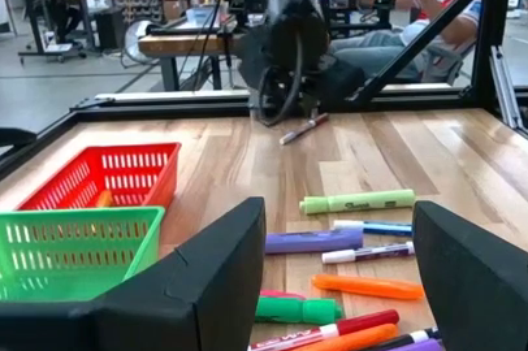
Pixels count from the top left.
<question>If this photo were rotated 90 degrees counterclockwise, would the green basket seen at column 27, row 255 end up nearer the top or bottom?
a. bottom
b. top</question>
<answer>a. bottom</answer>
<question>After spinning the image half a turn, is the green basket seen at column 27, row 255 on the left-hand side?
a. yes
b. no</question>
<answer>b. no</answer>
<question>Seen from the wrist camera, should the robot steer its gripper left or right to approach the marker seen at column 264, row 350?
a. right
b. left</question>
<answer>b. left</answer>
